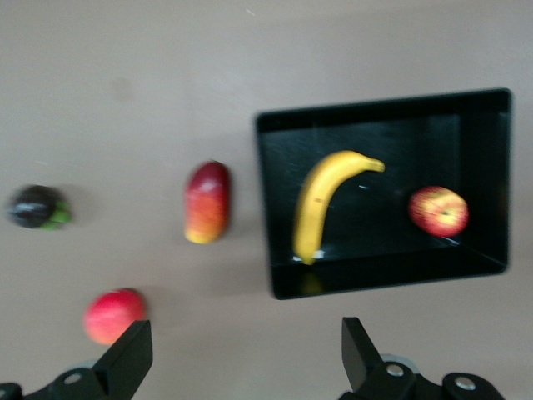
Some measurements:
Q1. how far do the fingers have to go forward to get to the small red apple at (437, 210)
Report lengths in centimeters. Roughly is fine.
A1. 29 centimeters.

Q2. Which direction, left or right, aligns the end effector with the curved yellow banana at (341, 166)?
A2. Right.

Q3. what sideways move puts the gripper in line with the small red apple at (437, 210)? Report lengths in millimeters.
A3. 244 millimeters to the right.

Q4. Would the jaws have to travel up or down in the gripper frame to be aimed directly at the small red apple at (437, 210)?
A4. Up.

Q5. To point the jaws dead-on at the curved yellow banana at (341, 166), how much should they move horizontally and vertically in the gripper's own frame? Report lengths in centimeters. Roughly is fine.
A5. 11 centimeters to the right / 9 centimeters up.

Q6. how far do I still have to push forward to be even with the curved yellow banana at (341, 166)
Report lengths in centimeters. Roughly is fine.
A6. 30 centimeters.

